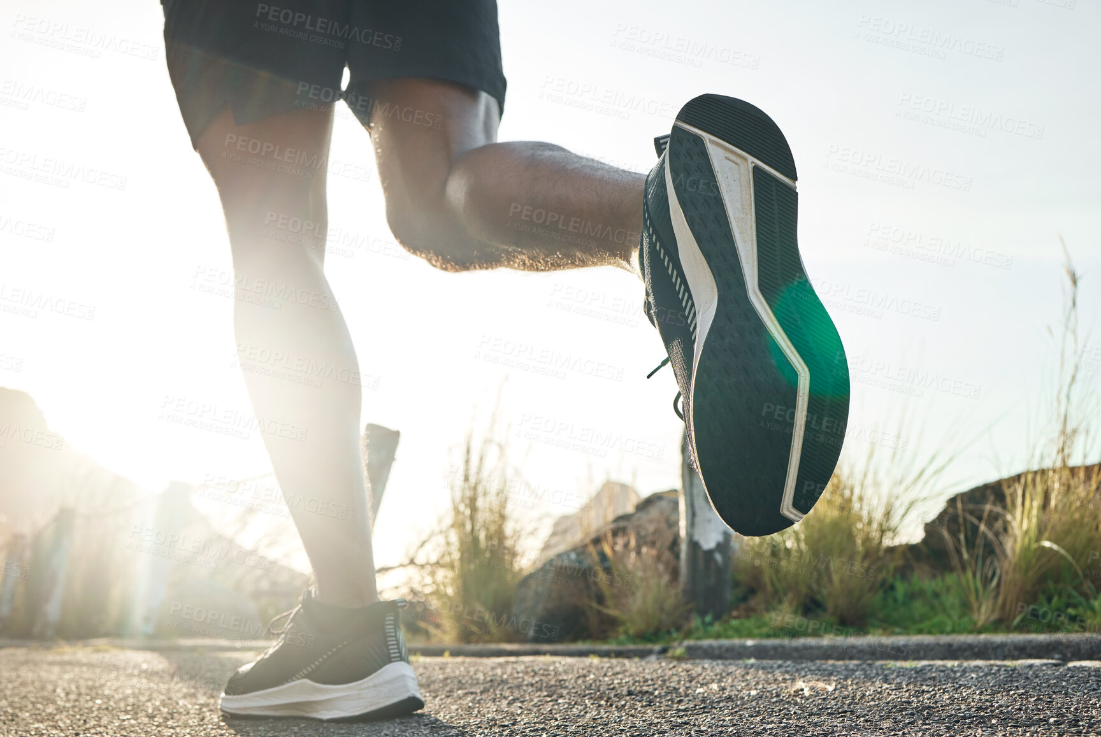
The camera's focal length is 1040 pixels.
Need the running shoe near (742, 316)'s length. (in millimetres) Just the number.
290
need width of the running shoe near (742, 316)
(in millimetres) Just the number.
108
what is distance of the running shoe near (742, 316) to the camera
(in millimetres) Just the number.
675
